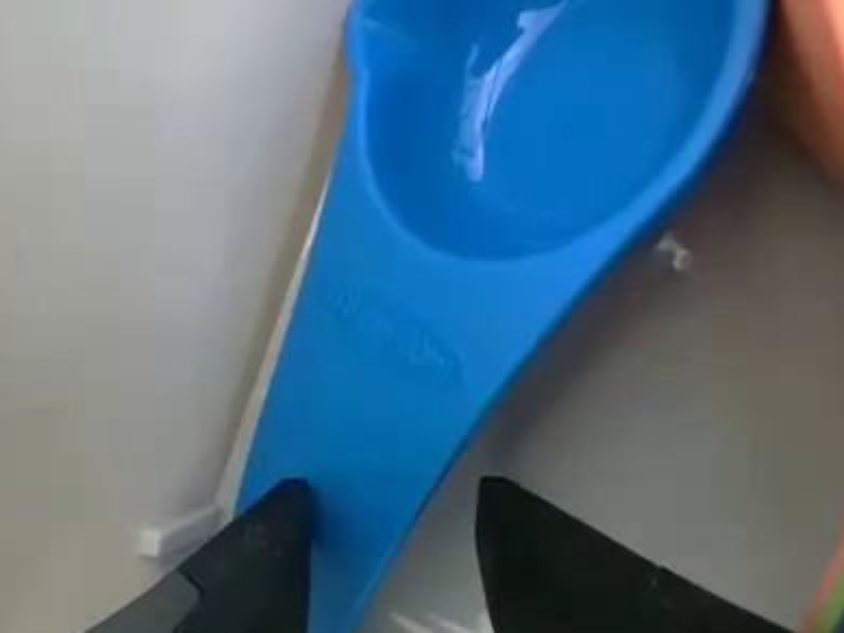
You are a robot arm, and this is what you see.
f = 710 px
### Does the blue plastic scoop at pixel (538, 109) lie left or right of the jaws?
right

